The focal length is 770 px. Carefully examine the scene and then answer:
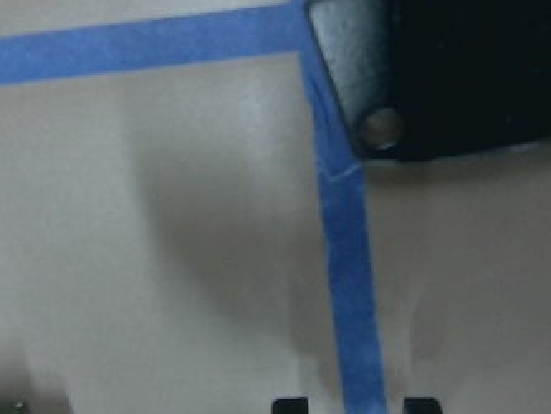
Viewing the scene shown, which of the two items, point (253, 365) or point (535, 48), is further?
point (253, 365)

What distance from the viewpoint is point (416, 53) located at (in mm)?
145

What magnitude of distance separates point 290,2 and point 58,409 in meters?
0.111

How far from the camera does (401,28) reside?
14.4cm

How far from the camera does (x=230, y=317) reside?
6.97 inches

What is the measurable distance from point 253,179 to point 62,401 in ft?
0.240

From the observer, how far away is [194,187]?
16.8 centimetres

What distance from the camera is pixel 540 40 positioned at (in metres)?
0.143

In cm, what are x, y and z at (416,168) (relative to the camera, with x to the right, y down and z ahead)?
(3.0, -0.8, 16.2)

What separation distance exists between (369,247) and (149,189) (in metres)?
0.050

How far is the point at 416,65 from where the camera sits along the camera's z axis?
146mm

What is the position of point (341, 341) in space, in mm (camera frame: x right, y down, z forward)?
(15, 31, 177)

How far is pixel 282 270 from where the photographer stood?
17.2 centimetres

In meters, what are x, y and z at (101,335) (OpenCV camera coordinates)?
(-0.040, 0.030, 0.181)

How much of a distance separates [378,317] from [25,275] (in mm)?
81

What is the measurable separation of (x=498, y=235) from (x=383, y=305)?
0.098 feet

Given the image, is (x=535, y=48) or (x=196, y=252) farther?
(x=196, y=252)

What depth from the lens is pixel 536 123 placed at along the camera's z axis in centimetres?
14.8

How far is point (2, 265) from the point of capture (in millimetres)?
178

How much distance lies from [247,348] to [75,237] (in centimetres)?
4.7

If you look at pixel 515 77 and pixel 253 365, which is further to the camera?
pixel 253 365
